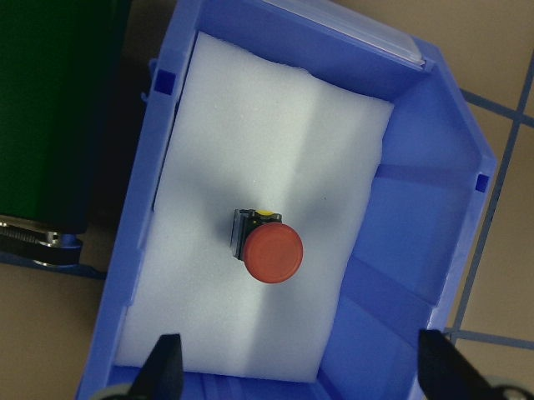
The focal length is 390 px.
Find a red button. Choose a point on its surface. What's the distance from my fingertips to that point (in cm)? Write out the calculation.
Where the fingertips would meet: at (297, 339), depth ≈ 16.0 cm
Red button: at (273, 252), depth ≈ 23.9 cm
Forward = object depth - fingertip depth = 23.9 - 16.0 = 7.9 cm
Right of the fingertips ≈ -0.9 cm
Down from the fingertips ≈ -2.6 cm
Distance = sqrt(forward^2 + right^2 + down^2) = sqrt(7.9^2 + (-0.9)^2 + (-2.6)^2) = 8.4 cm
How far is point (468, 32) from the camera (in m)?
0.376
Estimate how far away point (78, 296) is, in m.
0.318
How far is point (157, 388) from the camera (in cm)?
11.5
